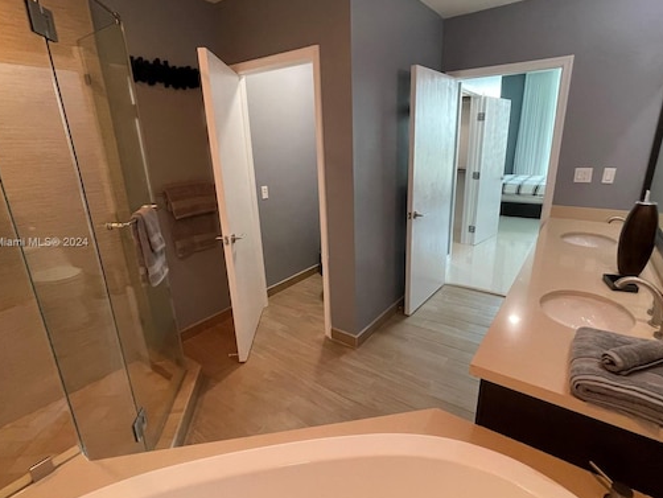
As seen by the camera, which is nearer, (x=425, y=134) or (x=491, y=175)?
(x=425, y=134)

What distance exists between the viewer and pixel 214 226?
8.78ft

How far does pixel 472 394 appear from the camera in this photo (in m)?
1.92

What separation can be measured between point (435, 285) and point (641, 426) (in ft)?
8.17

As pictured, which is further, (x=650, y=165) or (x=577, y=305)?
(x=650, y=165)

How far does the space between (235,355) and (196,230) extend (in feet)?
3.29

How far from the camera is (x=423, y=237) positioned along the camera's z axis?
108 inches

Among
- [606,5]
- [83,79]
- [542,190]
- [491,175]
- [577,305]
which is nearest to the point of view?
[577,305]

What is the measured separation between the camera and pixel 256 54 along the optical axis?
2.27 meters

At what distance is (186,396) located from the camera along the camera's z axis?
1.93 m

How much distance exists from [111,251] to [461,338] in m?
2.44

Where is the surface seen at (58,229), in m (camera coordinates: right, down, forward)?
(-1.42, -0.11, 1.74)

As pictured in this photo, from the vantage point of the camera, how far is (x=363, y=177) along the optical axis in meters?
2.17

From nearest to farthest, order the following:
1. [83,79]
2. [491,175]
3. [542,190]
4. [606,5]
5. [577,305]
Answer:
[577,305]
[83,79]
[606,5]
[491,175]
[542,190]

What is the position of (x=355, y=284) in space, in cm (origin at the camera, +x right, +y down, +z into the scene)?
(18, 25, 229)

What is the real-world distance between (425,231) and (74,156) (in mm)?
2431

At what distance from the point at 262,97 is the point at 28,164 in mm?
1774

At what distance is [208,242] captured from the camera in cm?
266

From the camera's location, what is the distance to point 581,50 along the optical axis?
228cm

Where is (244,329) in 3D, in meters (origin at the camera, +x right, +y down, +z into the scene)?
(-0.60, 0.56, 2.31)

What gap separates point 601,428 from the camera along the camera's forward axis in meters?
0.75

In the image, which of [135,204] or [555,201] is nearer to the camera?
[135,204]

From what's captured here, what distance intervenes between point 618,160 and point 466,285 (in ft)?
5.18
